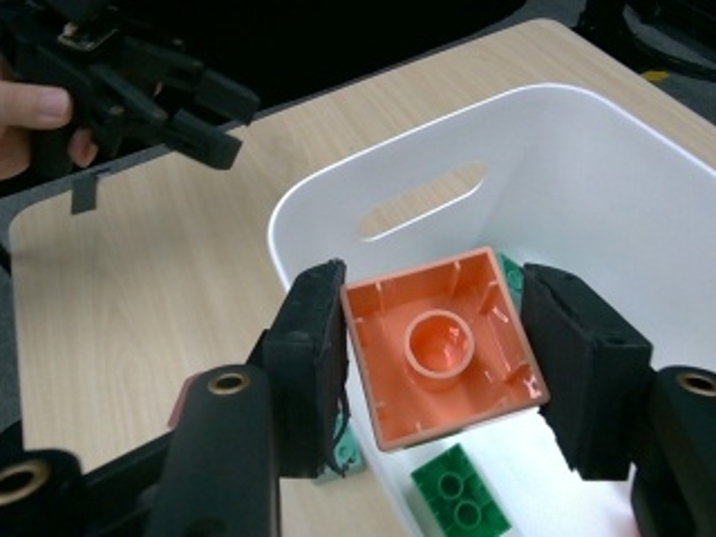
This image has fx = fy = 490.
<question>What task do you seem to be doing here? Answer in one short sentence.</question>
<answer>I seem to be moving toy bricks into or out of a white bin.</answer>
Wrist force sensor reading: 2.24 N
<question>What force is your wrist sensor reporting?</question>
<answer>2.24 N</answer>
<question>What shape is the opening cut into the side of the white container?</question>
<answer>A long, rounded slot</answer>
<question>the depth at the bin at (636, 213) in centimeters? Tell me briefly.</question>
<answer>That's 24.1 cm.</answer>
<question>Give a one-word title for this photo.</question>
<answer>Gripping</answer>
